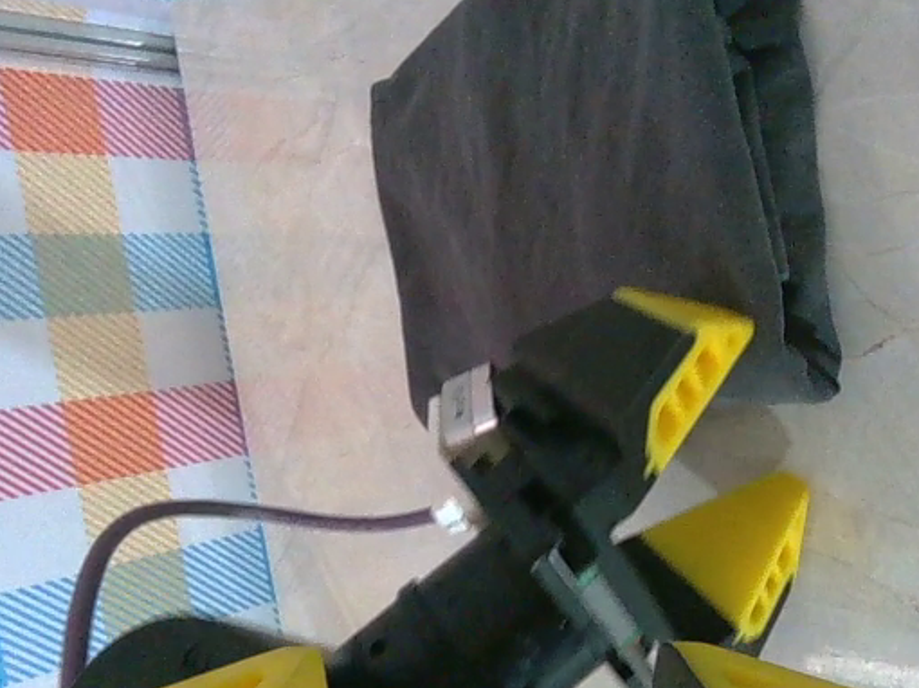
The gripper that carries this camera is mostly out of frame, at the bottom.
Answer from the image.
The gap from the gripper tips to the cloth at (591, 137) is around 250 mm.
